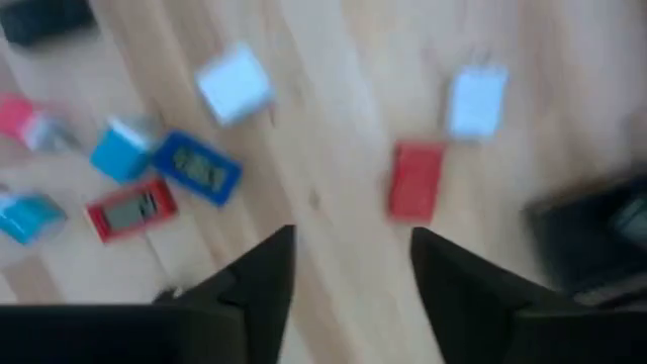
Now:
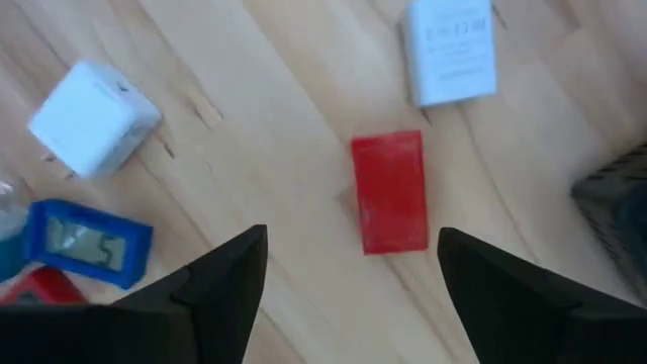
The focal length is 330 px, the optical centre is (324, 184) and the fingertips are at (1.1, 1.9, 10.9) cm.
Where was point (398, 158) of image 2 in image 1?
[426, 161]
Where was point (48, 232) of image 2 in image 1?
[175, 155]
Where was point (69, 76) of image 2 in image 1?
[234, 55]
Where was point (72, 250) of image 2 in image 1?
[188, 172]
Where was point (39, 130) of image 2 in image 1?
[206, 87]
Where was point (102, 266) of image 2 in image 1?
[206, 188]
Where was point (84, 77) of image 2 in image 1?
[246, 58]
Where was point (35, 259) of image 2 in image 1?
[155, 169]
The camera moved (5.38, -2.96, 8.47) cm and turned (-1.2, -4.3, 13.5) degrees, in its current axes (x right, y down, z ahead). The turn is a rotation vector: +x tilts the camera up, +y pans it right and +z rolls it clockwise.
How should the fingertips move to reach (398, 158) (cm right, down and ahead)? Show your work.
Same point in image 1: (426, 161)
Lens distortion: small
With the camera's turn undone = (426, 161) rotated by (1.2, 4.3, -13.5) degrees = (445, 127)
Parallax in x = 445 - 398 = 47 px
Pixels from centre = 445 - 324 = 121 px
Depth = (focal length * move right - pixels from centre * move ahead) / parallax = (330 * 5.38 - 121 * 8.47) / 47 = (1775.4 - 1024.87) / 47 = 750.53 / 47 = 16.0 cm
Right of the camera = (x - centre x) * depth / focal length = (398 - 324) * 16.0 / 330 = 3.6 cm
Down from the camera = (y - centre y) * depth / focal length = (158 - 184) * 16.0 / 330 = -1.3 cm
From the fingertips = (right, down, depth) - fingertips = (3.6, -1.3, 16.0) - (1.1, 1.9, 10.9) = (2.5, -3.2, 5.1) cm
Between the fingers? no
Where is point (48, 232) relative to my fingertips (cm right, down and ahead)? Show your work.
Same point in image 1: (175, 155)
Lens distortion: small
With the camera's turn undone = (175, 155) rotated by (1.2, 4.3, -13.5) degrees = (200, 181)
Parallax in x = 200 - 48 = 152 px
Pixels from centre = 200 - 324 = -124 px
Depth = (focal length * move right - pixels from centre * move ahead) / parallax = (330 * 5.38 - (-124) * 8.47) / 152 = (1775.4 - (-1050.28)) / 152 = 2825.68 / 152 = 18.6 cm
Right of the camera: about -15.8 cm
Down from the camera: about 2.7 cm
From the fingertips = (right, down, depth) - fingertips = (-15.8, 2.7, 18.6) - (1.1, 1.9, 10.9) = (-16.9, 0.8, 7.7) cm
Between the fingers? no
